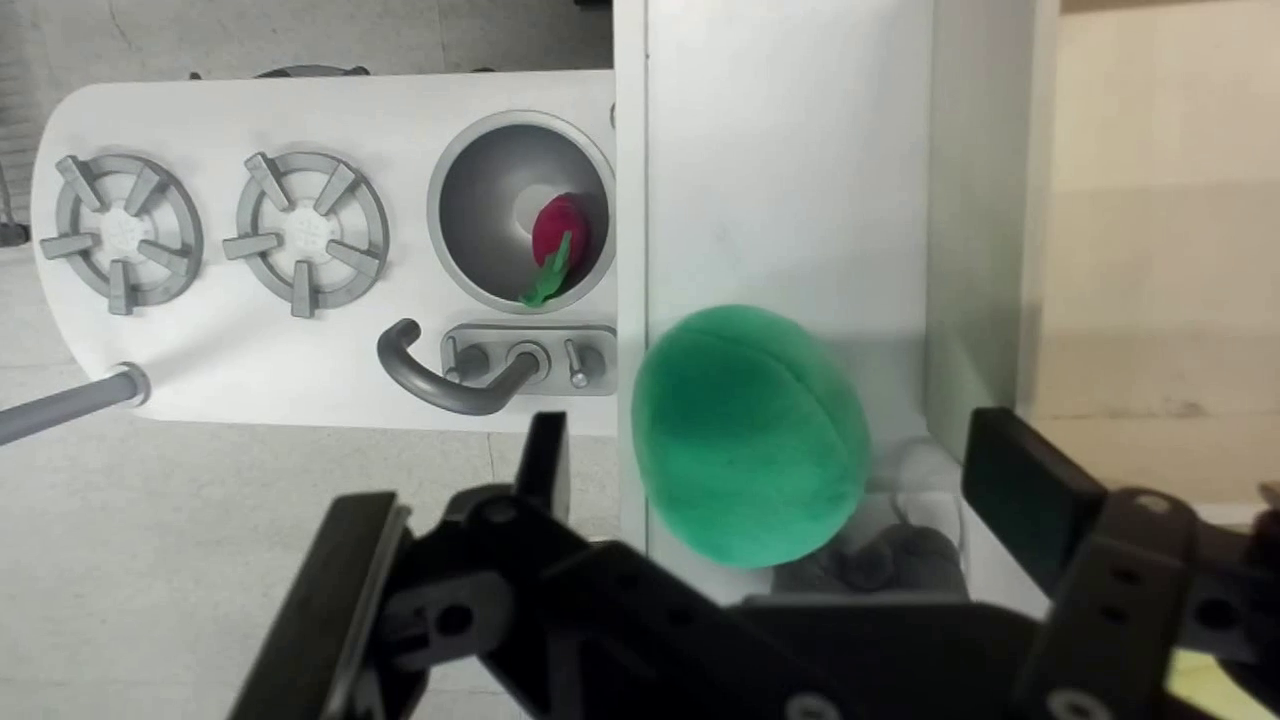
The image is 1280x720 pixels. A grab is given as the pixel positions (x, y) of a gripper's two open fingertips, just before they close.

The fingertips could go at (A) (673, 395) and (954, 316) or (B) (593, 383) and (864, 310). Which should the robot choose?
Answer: B

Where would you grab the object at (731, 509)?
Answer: [[601, 402], [913, 432]]

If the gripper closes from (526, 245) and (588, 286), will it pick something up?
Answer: Yes

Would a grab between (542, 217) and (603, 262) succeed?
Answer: No

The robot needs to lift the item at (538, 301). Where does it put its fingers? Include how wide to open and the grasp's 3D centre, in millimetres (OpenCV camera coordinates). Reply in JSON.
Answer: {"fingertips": [[530, 263], [573, 287]], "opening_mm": 40, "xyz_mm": [-71, -69, 606]}

